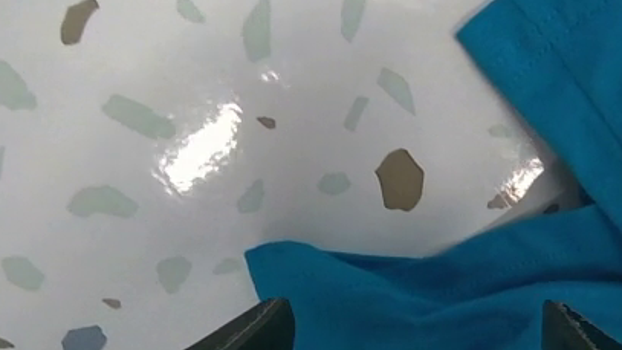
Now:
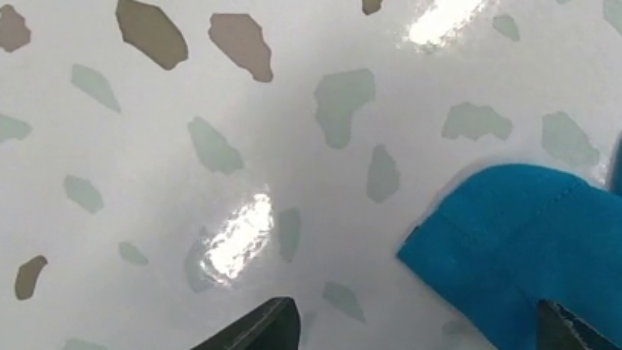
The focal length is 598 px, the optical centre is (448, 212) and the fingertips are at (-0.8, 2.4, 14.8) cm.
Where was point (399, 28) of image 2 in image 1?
out of view
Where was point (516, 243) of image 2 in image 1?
[581, 31]
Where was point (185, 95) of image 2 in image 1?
out of view
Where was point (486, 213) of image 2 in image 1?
out of view
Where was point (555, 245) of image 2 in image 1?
[620, 30]
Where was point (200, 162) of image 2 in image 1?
out of view
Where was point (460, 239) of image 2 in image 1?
[523, 25]
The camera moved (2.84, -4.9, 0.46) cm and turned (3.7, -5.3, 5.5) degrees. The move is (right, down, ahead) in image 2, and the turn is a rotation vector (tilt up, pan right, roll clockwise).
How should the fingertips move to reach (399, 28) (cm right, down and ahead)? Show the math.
Same point in image 1: out of view, so can't triangulate
Depth by eye ≈ 15.7 cm
Right of the camera = (x − centre x) × depth ÷ focal length = (399 − 448) × 15.7 ÷ 598 = -1.3 cm
Down from the camera = (y − centre y) × depth ÷ focal length = (28 − 212) × 15.7 ÷ 598 = -4.8 cm
From the fingertips = (right, down, depth) − fingertips = (-1.3, -4.8, 15.7) − (-0.8, 2.4, 14.8) = (-0.5, -7.2, 0.9) cm
Between the fingers? no
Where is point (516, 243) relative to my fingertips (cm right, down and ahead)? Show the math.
Same point in image 1: (581, 31)
Lens distortion: small
With the camera's turn undone = (581, 31) rotated by (-3.7, 5.3, -5.5) degrees = (621, 54)
Shift in y = 54 − 243 = -189 px
Pixels from centre = 54 − 212 = -158 px
Depth = (focal length × move down − pixels from centre × move ahead) ÷ shift = (598 × (-4.9) − (-158) × 0.46) ÷ (-189) = (-2930.2 − (-72.68)) ÷ (-189) = -2857.52 ÷ (-189) = 15.1 cm
Right of the camera = (x − centre x) × depth ÷ focal length = (516 − 448) × 15.1 ÷ 598 = 1.7 cm
Down from the camera = (y − centre y) × depth ÷ focal length = (243 − 212) × 15.1 ÷ 598 = 0.8 cm
From the fingertips = (right, down, depth) − fingertips = (1.7, 0.8, 15.1) − (-0.8, 2.4, 14.8) = (2.5, -1.6, 0.3) cm
Between the fingers? maybe
